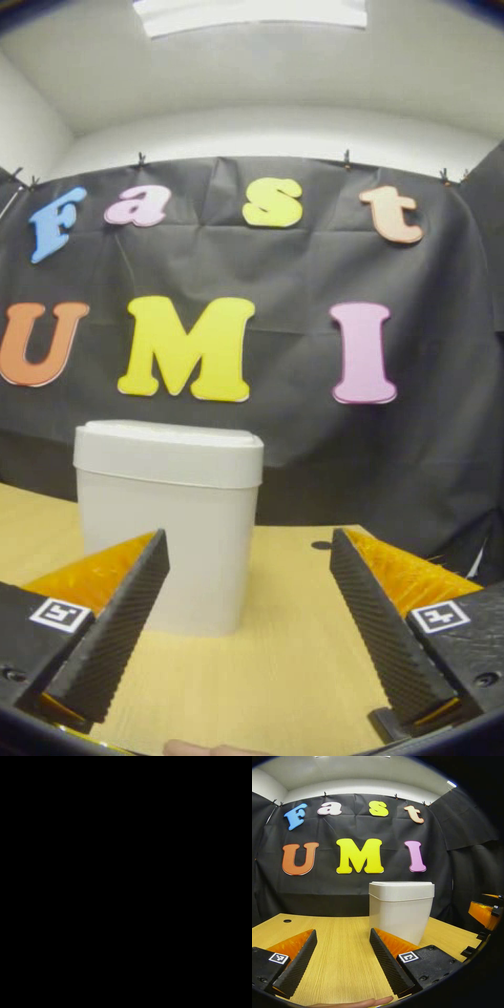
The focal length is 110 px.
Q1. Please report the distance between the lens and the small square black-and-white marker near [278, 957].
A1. 0.041 m

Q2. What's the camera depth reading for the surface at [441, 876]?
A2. 0.868 m

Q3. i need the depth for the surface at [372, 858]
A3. 0.786 m

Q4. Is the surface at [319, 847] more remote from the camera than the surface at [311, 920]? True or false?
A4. True

